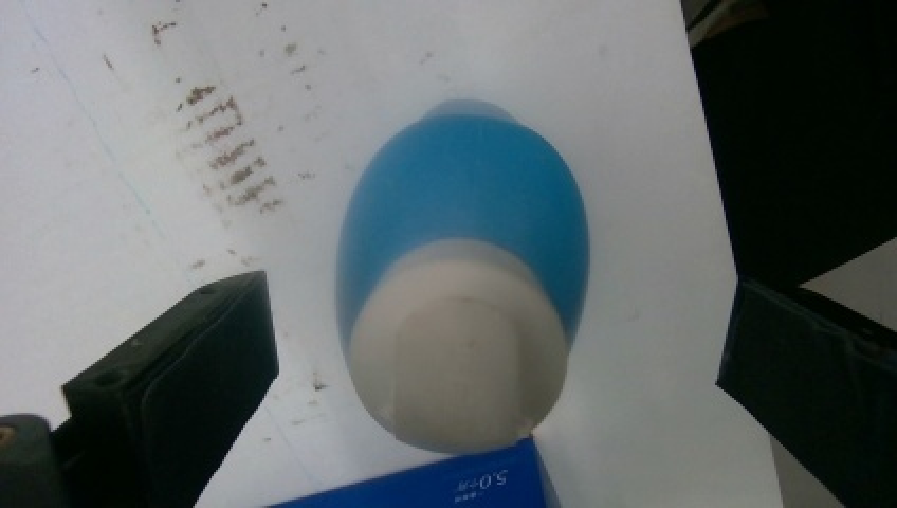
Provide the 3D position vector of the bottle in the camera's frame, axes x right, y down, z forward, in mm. [2, 2, 64]
